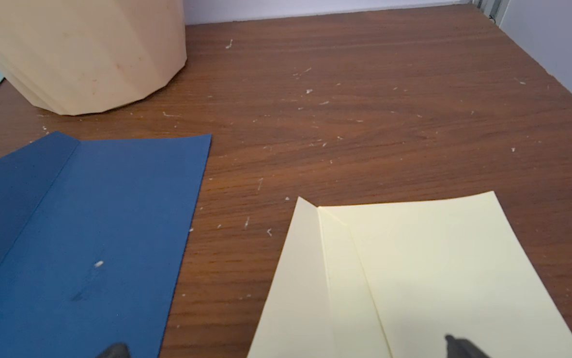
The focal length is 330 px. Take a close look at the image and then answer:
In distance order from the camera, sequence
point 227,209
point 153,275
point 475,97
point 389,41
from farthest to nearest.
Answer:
point 389,41 > point 475,97 > point 227,209 > point 153,275

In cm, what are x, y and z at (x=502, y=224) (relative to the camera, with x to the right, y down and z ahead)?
(14.2, 2.8, 22.2)

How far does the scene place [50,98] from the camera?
0.285m

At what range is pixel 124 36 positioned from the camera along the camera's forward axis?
276 mm

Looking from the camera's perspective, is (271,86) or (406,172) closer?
(406,172)

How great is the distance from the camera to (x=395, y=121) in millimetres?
299

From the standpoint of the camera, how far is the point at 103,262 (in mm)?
204

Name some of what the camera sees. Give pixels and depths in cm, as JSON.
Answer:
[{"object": "cream envelope", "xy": [426, 276], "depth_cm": 19.9}]

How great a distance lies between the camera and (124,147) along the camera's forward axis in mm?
281

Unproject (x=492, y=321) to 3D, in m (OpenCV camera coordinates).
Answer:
(0.110, 0.071, 0.182)

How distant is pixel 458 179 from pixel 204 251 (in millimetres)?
191

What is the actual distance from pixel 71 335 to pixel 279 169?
0.166m

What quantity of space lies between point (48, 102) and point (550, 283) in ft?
1.325

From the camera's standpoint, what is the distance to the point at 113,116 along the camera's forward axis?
1.018ft

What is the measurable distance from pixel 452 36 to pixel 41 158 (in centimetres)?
44.8

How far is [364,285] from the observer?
194mm

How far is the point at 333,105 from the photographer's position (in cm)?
31.7
